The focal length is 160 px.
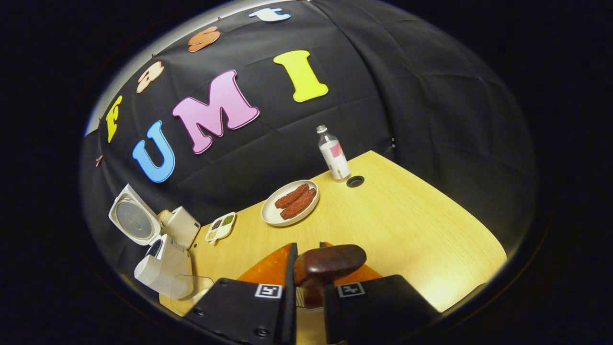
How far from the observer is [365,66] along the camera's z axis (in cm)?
55.1

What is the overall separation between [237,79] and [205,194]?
609 mm

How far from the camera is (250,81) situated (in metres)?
0.489

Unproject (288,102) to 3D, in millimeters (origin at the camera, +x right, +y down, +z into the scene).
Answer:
(-81, -345, 562)

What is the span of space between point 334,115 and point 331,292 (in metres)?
0.684

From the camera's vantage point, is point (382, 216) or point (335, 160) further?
point (335, 160)

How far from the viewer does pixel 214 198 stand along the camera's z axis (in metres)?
0.636

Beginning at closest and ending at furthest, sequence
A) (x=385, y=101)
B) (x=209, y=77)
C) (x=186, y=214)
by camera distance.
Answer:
(x=209, y=77), (x=186, y=214), (x=385, y=101)

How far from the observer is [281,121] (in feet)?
1.927

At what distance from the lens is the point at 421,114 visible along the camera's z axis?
1.588 ft

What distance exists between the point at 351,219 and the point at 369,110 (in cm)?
61.5

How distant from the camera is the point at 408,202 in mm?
273

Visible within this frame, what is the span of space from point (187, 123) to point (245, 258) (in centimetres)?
64.2

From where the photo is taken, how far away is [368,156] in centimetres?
52.5

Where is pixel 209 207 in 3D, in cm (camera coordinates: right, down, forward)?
(-49.6, 17.9, 64.7)

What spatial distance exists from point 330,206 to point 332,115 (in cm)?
45.8

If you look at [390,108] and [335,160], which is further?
[390,108]

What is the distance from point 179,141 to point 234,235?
0.531m

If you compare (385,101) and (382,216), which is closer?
(382,216)

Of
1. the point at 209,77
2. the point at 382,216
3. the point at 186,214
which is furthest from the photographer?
the point at 186,214

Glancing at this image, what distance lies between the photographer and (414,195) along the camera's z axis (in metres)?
0.281

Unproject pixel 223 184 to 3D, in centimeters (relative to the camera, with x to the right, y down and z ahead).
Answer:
(-38.2, 4.1, 62.5)

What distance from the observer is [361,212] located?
0.319m
